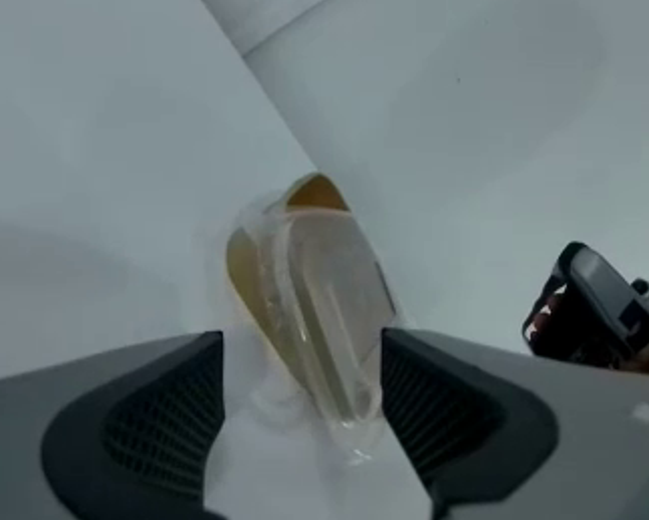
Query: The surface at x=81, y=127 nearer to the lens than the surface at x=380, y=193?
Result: yes
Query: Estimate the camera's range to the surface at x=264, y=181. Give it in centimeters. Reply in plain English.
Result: About 24.5 centimeters from the camera.
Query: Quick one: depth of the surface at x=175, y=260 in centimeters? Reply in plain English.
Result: Close to 15.4 centimeters.
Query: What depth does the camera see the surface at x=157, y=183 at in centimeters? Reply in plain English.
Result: Looks like 15.4 centimeters.
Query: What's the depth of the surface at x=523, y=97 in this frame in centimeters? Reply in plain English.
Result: 33.3 centimeters.
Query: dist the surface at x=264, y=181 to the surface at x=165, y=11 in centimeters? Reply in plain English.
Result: My estimate is 17.5 centimeters.
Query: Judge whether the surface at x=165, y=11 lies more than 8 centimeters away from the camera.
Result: yes
